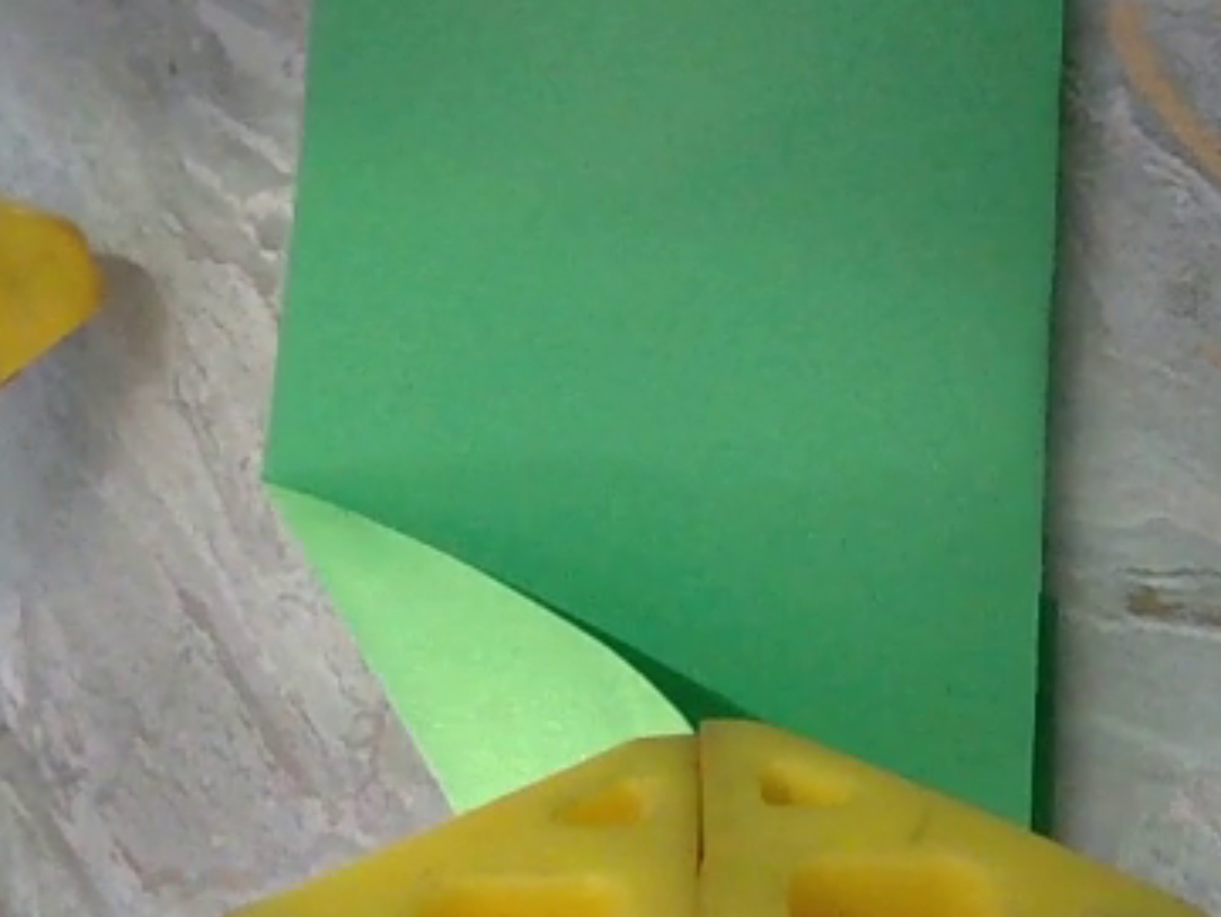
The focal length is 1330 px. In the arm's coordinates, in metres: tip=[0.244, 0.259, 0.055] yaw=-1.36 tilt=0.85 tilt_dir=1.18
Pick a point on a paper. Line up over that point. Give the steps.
Paper: pixel (671, 285)
Spot straight below the gripper: (974, 680)
Offset right in the image ≈ -0.035 m
Offset up in the image ≈ 0.036 m
Image right, in the arm's axes = (cos(yaw), sin(yaw)) = (cos(-1.36), sin(-1.36)) = (0.209, -0.978)
Image up, in the arm's axes = (-sin(yaw), cos(yaw)) = (0.978, 0.209)
Move = offset right * image right + offset up * image up = -0.035 * (0.209, -0.978) + 0.036 * (0.978, 0.209) = (0.028, 0.042) m
Target = tip + move = (0.244, 0.259) + (0.028, 0.042) = (0.272, 0.301) m
Length of the move = sqrt(0.028^2 + 0.042^2) = 0.050 m
Lined up already (within 0.02 m)? 0.050 >= 0.02, so no
